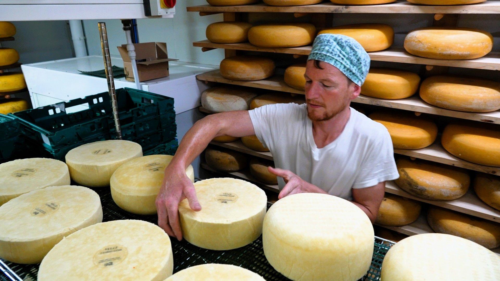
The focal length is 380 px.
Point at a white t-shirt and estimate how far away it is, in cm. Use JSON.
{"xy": [332, 159], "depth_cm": 130.5}
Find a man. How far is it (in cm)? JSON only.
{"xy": [302, 138], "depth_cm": 135.8}
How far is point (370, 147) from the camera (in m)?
1.262
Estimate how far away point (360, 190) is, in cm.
128.1
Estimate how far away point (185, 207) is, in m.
0.910
